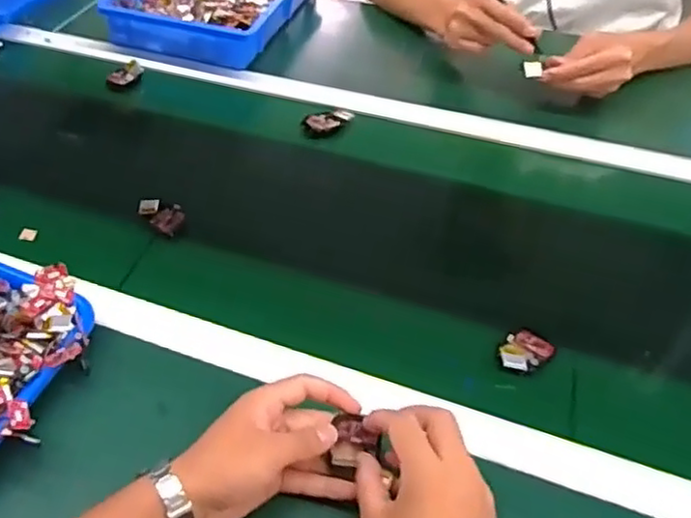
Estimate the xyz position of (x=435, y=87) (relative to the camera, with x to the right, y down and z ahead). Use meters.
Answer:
(0.120, -0.243, 0.970)

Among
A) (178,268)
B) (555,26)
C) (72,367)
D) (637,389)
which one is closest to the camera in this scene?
(72,367)

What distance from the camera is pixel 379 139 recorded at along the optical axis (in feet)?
2.75

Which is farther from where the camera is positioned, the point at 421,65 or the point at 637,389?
the point at 421,65

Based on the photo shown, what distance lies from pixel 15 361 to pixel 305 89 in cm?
55.5

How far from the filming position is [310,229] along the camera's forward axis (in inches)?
33.59

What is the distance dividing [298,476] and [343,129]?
0.47 meters

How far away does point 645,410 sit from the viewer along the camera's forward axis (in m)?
0.75

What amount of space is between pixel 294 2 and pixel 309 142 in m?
0.29

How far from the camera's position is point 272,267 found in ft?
2.07

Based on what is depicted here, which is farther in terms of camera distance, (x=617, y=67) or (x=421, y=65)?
(x=421, y=65)

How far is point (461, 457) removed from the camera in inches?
16.72

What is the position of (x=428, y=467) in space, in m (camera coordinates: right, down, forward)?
(0.046, 0.124, 0.411)

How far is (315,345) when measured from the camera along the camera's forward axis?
628mm

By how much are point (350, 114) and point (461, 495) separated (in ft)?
1.74

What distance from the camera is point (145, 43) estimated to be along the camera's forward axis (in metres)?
0.89

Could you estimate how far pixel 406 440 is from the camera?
427 millimetres

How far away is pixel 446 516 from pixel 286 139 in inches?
21.12

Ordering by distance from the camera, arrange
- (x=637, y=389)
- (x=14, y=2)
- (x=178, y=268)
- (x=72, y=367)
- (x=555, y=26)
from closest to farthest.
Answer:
(x=72, y=367) < (x=178, y=268) < (x=637, y=389) < (x=14, y=2) < (x=555, y=26)

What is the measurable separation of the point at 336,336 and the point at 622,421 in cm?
33.4

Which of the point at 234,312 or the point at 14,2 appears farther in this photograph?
the point at 14,2

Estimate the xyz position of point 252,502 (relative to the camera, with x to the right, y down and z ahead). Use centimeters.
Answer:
(-6.6, 17.0, 45.6)

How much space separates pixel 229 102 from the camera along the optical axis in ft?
2.77
